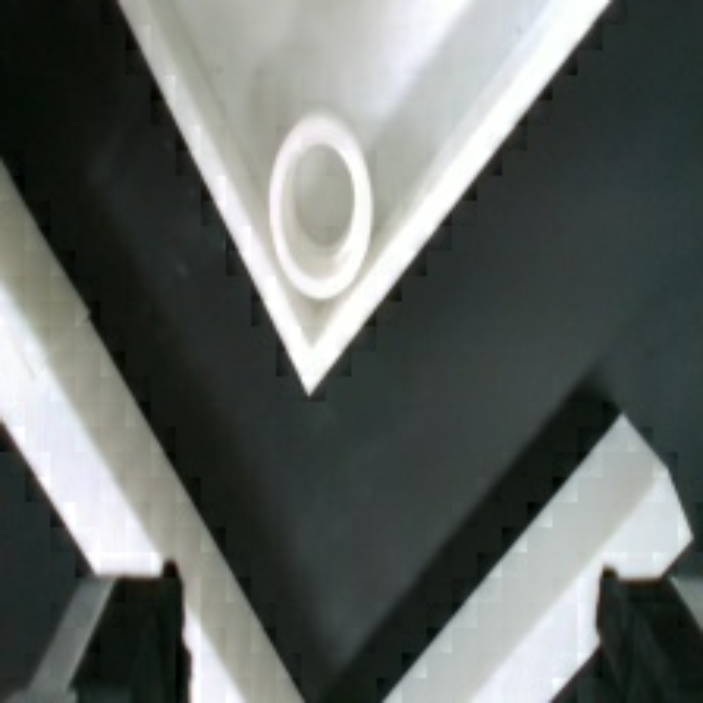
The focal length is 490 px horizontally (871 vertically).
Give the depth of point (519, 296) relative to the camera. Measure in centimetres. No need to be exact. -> 19 cm
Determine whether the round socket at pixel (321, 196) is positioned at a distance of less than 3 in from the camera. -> No
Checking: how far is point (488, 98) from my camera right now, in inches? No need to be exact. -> 7 in
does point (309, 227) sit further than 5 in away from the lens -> Yes
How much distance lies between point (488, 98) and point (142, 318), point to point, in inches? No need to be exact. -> 5 in
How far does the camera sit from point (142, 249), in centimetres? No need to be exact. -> 18 cm
